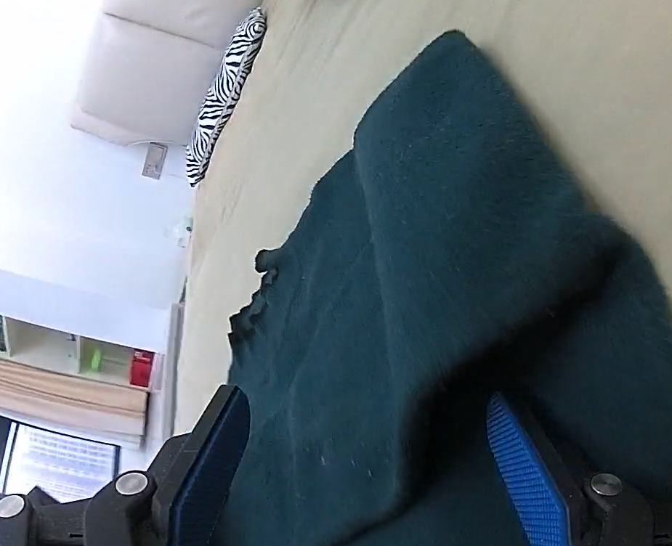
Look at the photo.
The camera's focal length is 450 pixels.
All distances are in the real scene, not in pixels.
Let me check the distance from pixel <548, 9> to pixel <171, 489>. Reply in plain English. The real-world distance between pixel <548, 9> and pixel <171, 489> is approximately 0.197 m.
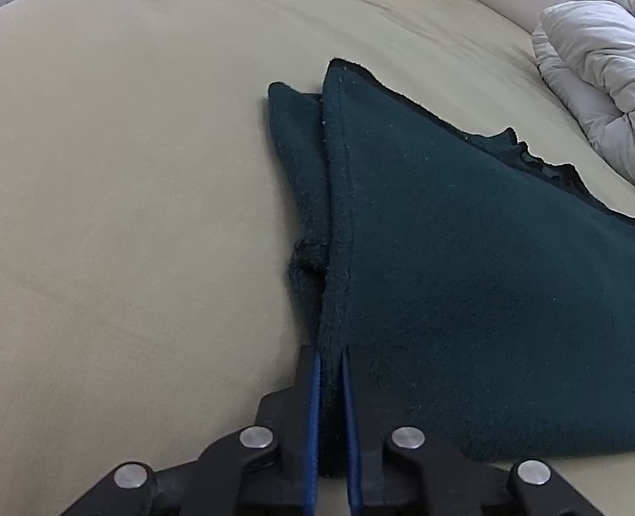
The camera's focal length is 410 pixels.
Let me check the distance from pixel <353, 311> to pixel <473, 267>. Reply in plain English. The real-world distance between pixel <353, 311> and pixel <473, 267> is approximately 0.075 m.
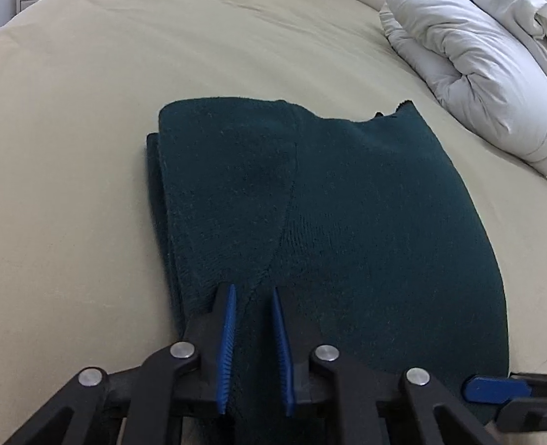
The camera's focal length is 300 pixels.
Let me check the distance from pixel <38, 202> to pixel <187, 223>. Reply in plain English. The real-world distance between pixel <38, 202> and pixel <187, 223> is approximately 0.086 m.
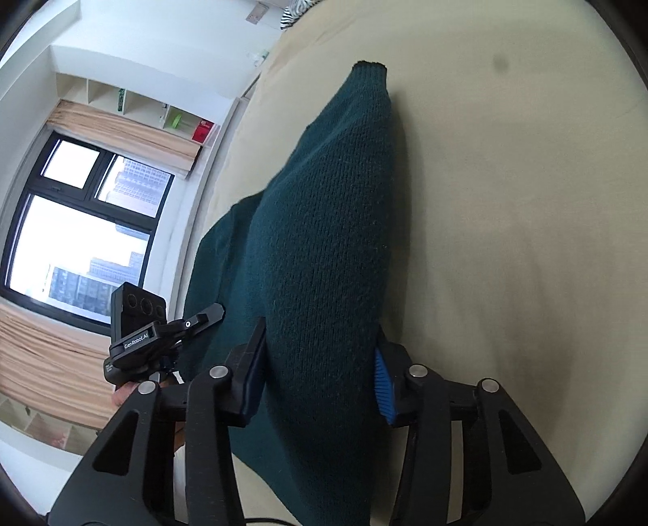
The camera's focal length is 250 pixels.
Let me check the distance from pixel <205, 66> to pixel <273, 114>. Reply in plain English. The real-world distance between pixel <205, 66> and pixel <273, 114> is approximately 1.459 m.
